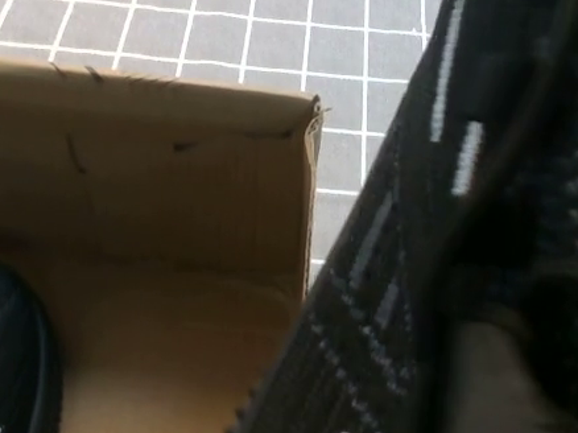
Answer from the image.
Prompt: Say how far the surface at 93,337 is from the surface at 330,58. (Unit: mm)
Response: 238 millimeters

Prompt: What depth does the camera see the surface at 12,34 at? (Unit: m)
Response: 0.511 meters

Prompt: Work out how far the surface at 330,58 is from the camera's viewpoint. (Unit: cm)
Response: 51.2 centimeters

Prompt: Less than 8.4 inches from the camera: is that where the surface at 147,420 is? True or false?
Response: false

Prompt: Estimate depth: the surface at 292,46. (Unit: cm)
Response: 51.7 centimeters

